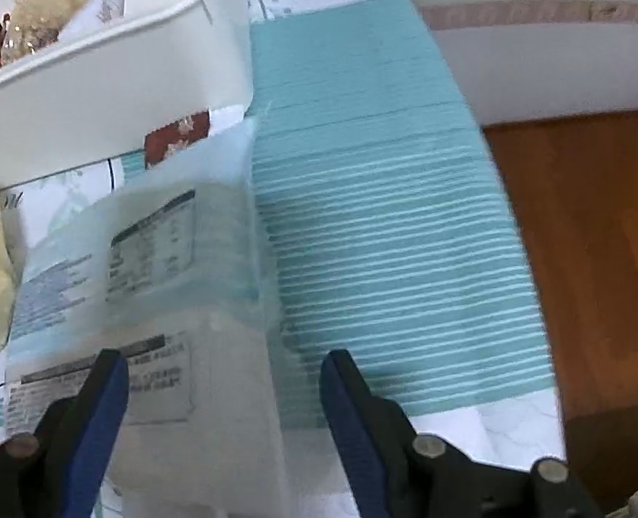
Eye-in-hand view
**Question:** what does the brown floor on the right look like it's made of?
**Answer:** wood or wood-look laminate

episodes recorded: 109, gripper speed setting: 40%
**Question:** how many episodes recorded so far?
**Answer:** 109 episodes

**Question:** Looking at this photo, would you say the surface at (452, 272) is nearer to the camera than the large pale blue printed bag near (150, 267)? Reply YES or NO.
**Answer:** NO

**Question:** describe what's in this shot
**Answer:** Two dark gripper fingers are over a translucent plastic package with printed labels, lying on a table with a striped teal cover next to a white bin, with a brown floor off to the right.

